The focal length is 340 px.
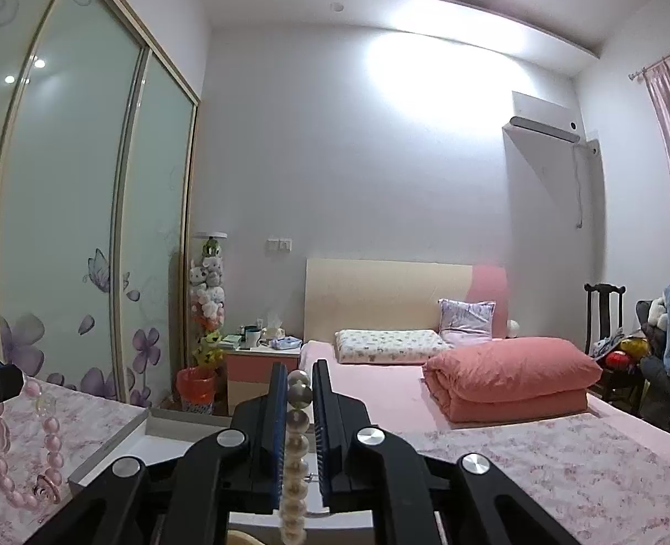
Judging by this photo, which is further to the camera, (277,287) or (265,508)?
(277,287)

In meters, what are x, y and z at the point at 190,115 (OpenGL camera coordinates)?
(-1.049, 1.190, -2.187)

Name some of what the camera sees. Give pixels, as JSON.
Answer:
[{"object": "white pearl bracelet", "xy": [295, 480]}]

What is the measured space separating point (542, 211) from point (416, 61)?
159.7 cm

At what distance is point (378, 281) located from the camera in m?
2.281

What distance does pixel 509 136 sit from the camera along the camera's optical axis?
7.925 feet

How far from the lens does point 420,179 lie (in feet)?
7.795

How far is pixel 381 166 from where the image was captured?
7.764 ft

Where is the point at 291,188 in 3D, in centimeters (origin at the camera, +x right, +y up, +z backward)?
(-29.7, 59.4, -233.9)

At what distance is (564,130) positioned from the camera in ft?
7.459

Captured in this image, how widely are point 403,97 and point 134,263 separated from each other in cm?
222.4

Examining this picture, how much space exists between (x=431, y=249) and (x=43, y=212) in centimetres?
228.5

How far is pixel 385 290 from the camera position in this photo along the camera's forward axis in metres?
2.277

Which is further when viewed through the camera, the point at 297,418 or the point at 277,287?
the point at 277,287

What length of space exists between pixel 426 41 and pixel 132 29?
2320 mm

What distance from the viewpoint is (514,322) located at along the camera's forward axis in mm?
2323

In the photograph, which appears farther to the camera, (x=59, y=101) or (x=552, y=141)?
(x=552, y=141)

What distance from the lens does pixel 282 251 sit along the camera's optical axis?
2.329m
